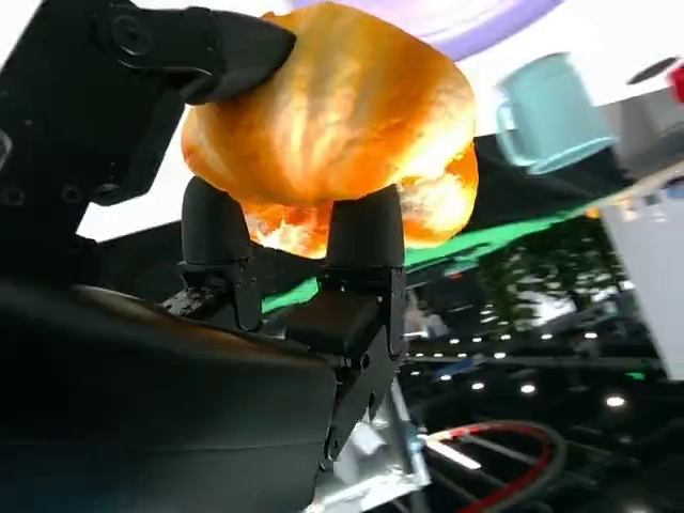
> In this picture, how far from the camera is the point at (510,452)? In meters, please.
3.852
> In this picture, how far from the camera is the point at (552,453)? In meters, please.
3.595
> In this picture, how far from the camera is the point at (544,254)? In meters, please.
3.863
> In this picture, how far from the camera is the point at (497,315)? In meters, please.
4.007
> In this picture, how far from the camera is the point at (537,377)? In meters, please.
4.290
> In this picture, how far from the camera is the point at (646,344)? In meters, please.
3.743
